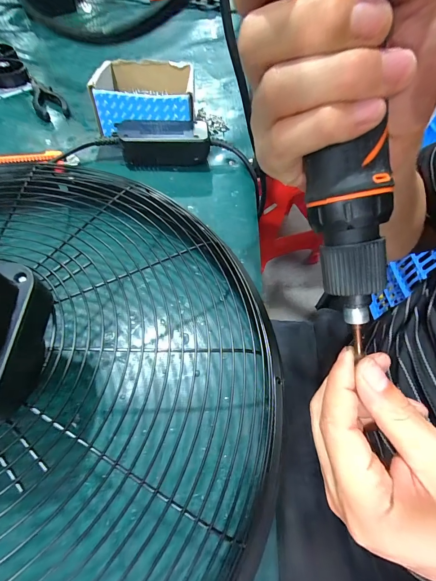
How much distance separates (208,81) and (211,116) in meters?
0.154

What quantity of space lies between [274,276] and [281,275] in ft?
0.107

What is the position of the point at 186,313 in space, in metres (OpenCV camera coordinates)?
(-0.032, 0.024, 0.292)

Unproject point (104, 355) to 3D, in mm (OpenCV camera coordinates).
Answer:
(-104, 60, 263)

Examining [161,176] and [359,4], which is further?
[161,176]

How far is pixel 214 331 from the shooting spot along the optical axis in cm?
28.3

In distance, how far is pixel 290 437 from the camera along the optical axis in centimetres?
36.8

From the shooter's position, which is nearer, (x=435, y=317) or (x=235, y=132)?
(x=435, y=317)

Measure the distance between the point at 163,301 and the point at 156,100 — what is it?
27.0 centimetres

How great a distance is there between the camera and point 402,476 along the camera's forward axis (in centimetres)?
14.5

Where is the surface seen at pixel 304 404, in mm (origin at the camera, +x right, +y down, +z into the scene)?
(119, 157, 395)

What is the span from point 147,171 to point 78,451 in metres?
0.334

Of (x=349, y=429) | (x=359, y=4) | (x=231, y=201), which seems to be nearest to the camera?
(x=359, y=4)

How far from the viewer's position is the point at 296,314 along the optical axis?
113.3cm

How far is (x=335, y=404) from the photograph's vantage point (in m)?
0.158

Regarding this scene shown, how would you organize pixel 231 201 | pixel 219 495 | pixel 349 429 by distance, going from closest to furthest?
pixel 349 429, pixel 219 495, pixel 231 201

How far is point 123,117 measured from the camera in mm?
392

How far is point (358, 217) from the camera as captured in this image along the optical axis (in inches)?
5.25

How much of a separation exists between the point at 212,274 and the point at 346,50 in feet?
0.741

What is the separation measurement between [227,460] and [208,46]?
0.812m

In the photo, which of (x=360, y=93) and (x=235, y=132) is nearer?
(x=360, y=93)

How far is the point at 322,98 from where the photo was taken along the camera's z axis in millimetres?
116

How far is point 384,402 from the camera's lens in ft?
0.500
